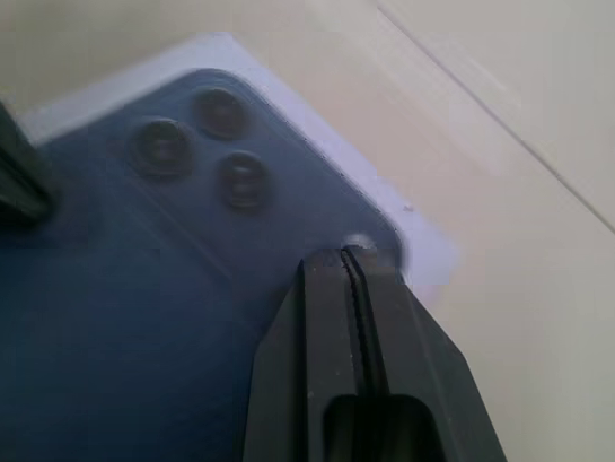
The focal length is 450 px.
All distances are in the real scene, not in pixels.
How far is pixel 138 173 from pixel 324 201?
4.4 centimetres

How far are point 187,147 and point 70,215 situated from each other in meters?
0.031

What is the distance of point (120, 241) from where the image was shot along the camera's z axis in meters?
0.092

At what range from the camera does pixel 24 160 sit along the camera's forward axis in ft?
0.262

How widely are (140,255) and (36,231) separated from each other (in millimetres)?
20

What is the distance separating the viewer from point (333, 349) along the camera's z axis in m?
0.062

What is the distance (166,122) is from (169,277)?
0.038 meters

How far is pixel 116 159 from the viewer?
0.097m

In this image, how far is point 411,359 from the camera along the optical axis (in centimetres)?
6.1

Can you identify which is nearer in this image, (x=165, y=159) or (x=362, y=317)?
(x=362, y=317)

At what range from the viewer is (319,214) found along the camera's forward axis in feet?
0.360

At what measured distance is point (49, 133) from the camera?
104mm

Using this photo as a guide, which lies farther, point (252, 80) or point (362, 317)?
point (252, 80)

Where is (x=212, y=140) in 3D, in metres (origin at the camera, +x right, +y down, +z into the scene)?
(-0.023, -0.022, 0.109)

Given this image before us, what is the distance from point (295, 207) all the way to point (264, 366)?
0.053 metres

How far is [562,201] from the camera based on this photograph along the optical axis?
7.94 inches

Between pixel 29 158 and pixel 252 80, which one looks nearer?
pixel 29 158

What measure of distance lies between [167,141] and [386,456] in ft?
0.263

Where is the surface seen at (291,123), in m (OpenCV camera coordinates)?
(-0.004, -0.029, 0.121)

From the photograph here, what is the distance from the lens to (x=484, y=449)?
0.178 feet

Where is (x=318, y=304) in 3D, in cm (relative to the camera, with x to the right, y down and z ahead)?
(0.2, 1.1, 6.9)
